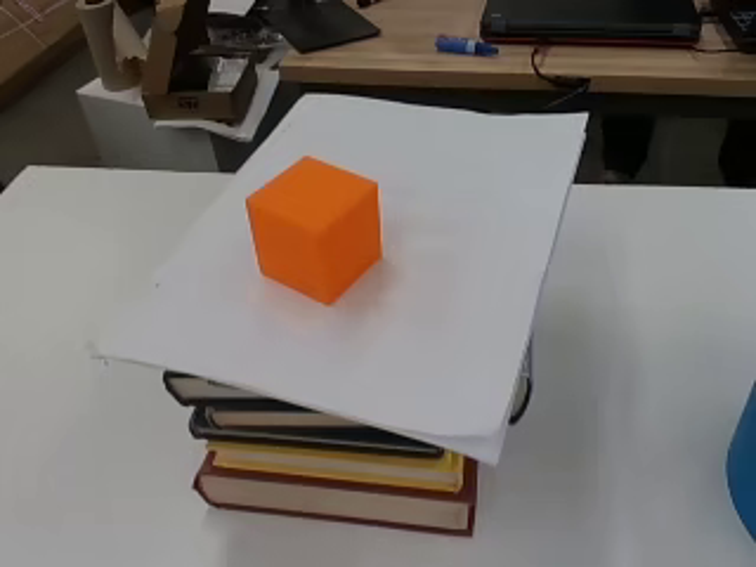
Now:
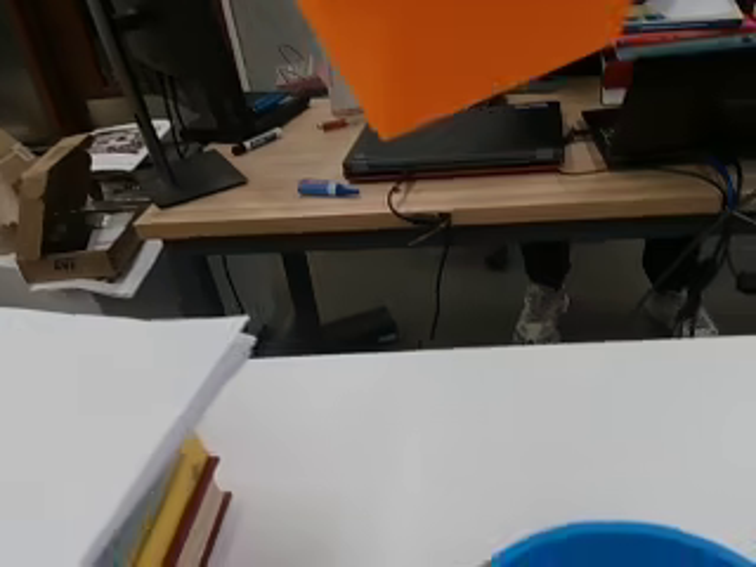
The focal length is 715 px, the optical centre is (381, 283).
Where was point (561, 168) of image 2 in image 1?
[695, 46]
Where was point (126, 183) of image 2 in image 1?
[234, 29]
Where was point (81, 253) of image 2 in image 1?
[205, 93]
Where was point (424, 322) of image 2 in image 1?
hidden
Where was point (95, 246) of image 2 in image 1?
[216, 88]
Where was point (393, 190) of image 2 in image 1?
[535, 51]
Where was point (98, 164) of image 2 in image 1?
[214, 6]
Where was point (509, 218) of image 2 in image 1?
[644, 88]
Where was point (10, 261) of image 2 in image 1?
[129, 97]
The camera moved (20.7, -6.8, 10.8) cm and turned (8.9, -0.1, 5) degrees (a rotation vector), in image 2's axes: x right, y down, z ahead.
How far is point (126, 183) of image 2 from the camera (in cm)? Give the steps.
Match in image 1: (234, 29)
Lens distortion: small
Corrected for the turn = (234, 29) rotated by (-8.9, 0.1, -5) degrees = (225, 161)
Shift in x = 225 − 126 = 99 px
Pixels from centre = 225 − 381 = -156 px
Depth = (focal length × move right − pixels from centre × move ahead) ÷ shift = (715 × 20.7 − (-156) × 10.8) ÷ 99 = (14800.5 − (-1684.8)) ÷ 99 = 16485.3 ÷ 99 = 166.5 cm
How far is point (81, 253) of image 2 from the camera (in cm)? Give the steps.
Match in image 1: (205, 93)
Lens distortion: small
Corrected for the turn = (205, 93) rotated by (-8.9, 0.1, -5) degrees = (200, 223)
Shift in x = 200 − 81 = 119 px
Pixels from centre = 200 − 381 = -181 px
Depth = (focal length × move right − pixels from centre × move ahead) ÷ shift = (715 × 20.7 − (-181) × 10.8) ÷ 119 = (14800.5 − (-1954.8)) ÷ 119 = 16755.3 ÷ 119 = 140.8 cm
